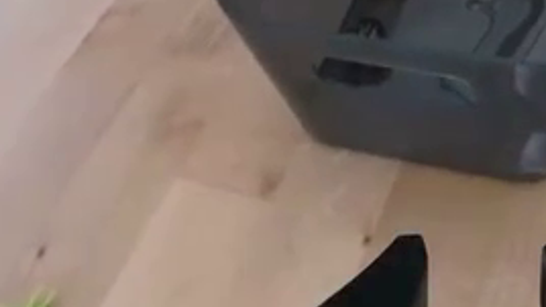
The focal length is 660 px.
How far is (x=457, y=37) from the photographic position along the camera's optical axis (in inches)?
11.84

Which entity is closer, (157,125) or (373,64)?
(373,64)

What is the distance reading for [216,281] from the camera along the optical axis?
0.878ft

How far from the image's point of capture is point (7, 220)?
1.040 feet

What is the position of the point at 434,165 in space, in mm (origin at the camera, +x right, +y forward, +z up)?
(66, 264, -5)

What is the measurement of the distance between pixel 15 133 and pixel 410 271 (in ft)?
0.970

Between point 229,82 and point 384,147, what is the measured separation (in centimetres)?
9.3

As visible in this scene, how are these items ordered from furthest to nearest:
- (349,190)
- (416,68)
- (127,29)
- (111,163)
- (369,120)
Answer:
(127,29)
(111,163)
(349,190)
(369,120)
(416,68)

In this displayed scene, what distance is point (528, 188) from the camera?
0.813ft

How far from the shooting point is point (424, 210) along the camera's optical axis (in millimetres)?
257

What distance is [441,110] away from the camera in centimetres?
22.4

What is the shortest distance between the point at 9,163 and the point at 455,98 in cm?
21.9

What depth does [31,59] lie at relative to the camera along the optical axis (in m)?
0.375

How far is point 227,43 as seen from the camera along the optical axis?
0.343m

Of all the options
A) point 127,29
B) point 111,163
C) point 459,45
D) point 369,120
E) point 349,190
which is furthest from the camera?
point 127,29

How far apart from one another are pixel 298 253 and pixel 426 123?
7.3 cm

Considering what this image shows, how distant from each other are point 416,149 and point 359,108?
3.0 cm

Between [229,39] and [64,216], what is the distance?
113mm

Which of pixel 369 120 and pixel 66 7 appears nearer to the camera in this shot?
pixel 369 120

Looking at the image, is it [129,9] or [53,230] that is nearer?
[53,230]

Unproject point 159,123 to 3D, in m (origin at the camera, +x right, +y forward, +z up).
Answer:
(-0.050, 0.324, 0.014)

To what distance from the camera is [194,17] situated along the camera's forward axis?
0.361 m

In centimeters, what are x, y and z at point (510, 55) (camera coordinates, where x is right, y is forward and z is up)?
(10.7, 28.6, 4.5)
